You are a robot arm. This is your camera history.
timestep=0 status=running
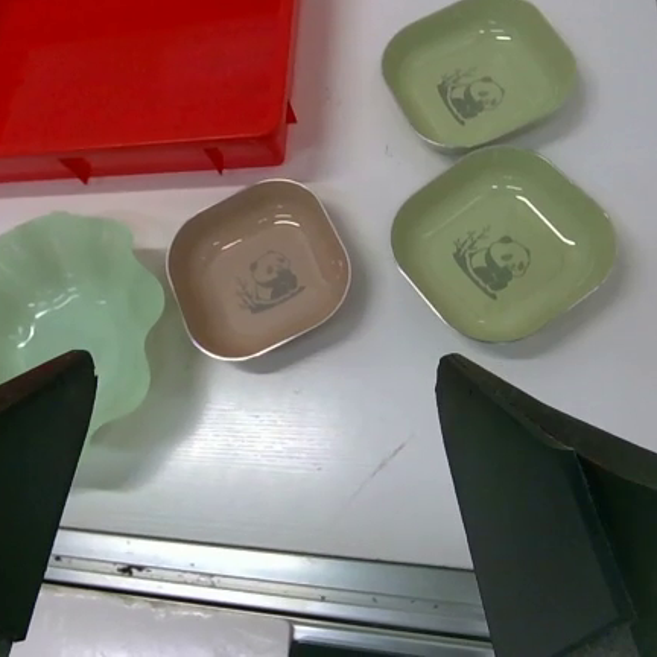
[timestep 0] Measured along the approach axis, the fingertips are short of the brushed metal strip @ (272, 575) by 38 millimetres.
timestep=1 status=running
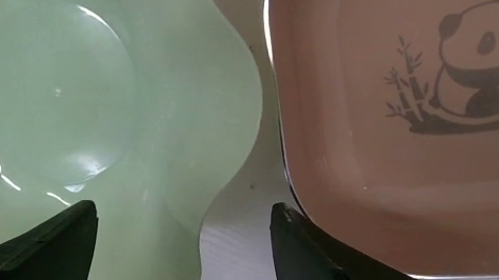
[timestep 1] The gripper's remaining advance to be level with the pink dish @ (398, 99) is 46 millimetres.
